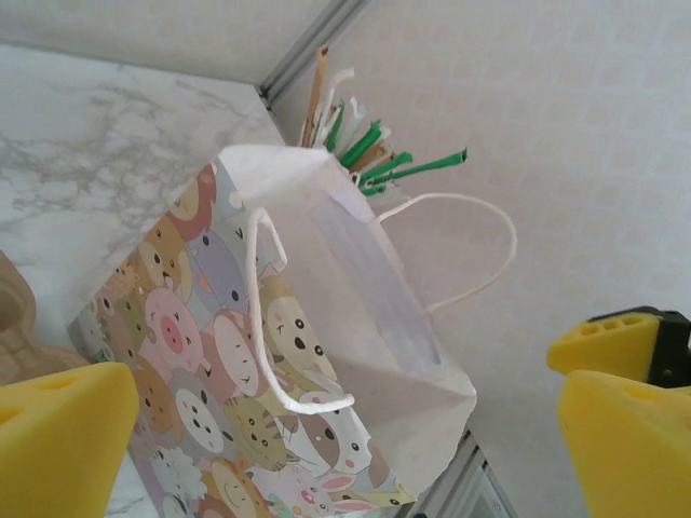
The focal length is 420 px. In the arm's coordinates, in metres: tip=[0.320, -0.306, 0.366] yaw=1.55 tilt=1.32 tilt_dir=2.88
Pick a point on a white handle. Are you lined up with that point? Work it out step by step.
White handle: at (260, 216)
Spot straight below the gripper: below the picture
Offset right in the picture ≈ 0.010 m
Offset up in the picture ≈ 0.120 m
Picture right, in the arm's axes = (cos(yaw), sin(yaw)) = (cos(1.55), sin(1.55)) = (0.021, 1.000)
Picture up, in the arm's axes = (-sin(yaw), cos(yaw)) = (-1.000, 0.021)
Move = offset right × picture right + offset up × picture up = 0.010 × (0.021, 1.000) + 0.120 × (-1.000, 0.021) = (-0.120, 0.013) m
Target = tip + move = (0.320, -0.306) + (-0.120, 0.013) = (0.200, -0.293) m
Distance to move = √((-0.120)² + 0.013²) = 0.121 m
Lined up (within 0.02 m)? 0.121 ≥ 0.02, so no
